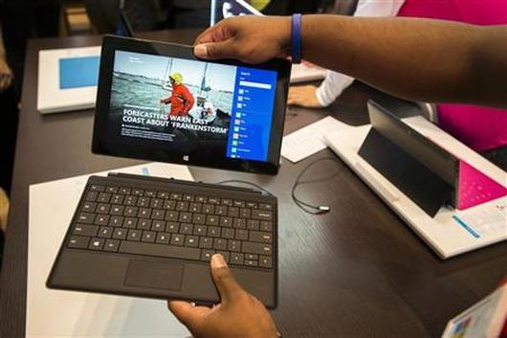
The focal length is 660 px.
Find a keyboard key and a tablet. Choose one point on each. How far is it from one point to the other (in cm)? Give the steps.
Keyboard key: pixel (160, 250), depth ≈ 85.3 cm
Tablet: pixel (189, 107), depth ≈ 94.0 cm
Difference across the image ≈ 19.4 cm
Depth difference = 94.0 − 85.3 = 8.7 cm
Straight-line distance = √(difference across the image² + depth difference²) = √(19.4² + 8.7²) = 21.3 cm
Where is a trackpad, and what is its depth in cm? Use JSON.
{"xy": [154, 275], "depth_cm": 82.3}
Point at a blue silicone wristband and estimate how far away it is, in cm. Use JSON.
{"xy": [296, 38], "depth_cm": 96.8}
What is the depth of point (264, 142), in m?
0.953
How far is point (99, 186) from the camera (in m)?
0.912
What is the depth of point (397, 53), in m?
0.960
